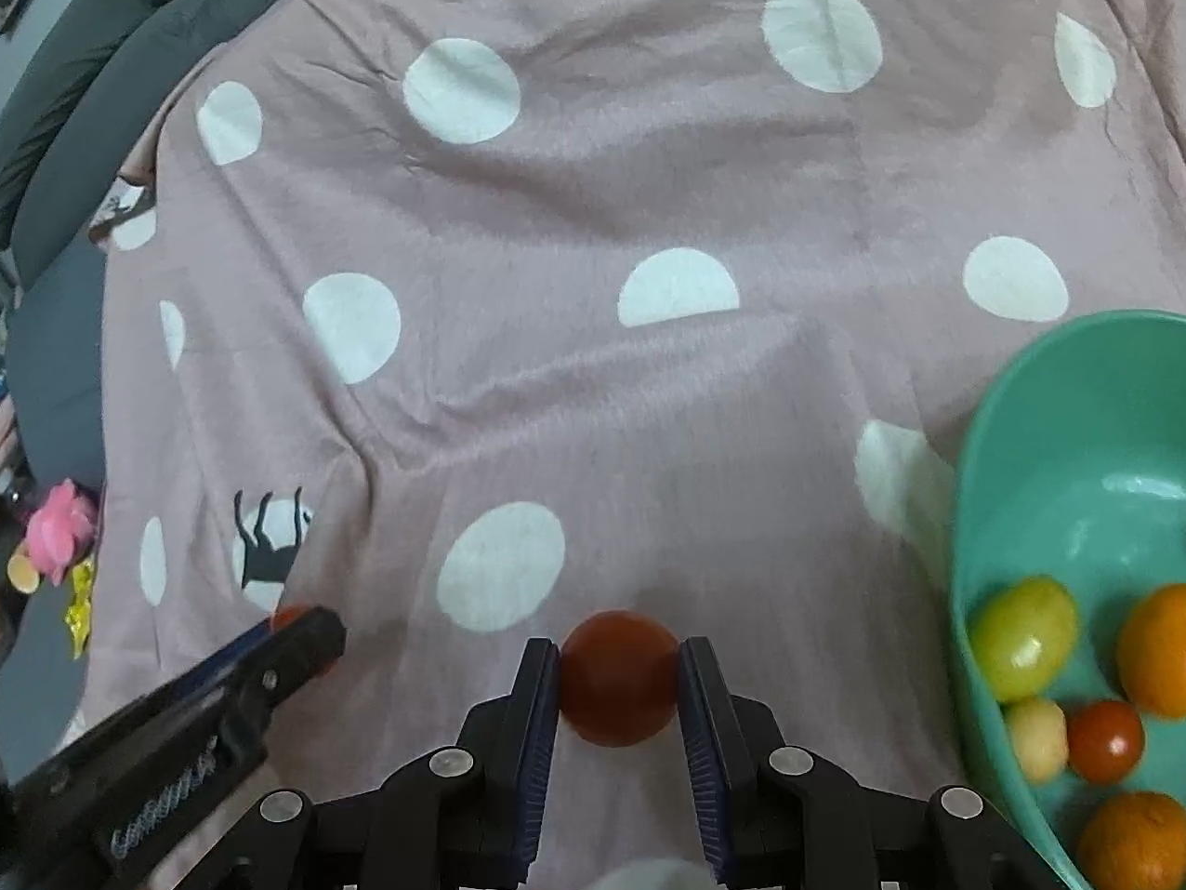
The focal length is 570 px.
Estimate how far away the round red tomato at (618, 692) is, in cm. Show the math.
Real size ~ 3.2 cm
Edges: (617, 748), (620, 610)
Apparent size = sqrt((620 - 617)**2 + (748 - 610)**2) = 138 px
Depth = focal length * real size / apparent size = 570 * 3.2 / 138 = 13.2 cm
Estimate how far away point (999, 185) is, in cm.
25.0
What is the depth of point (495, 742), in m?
0.087
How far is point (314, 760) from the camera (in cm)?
22.6
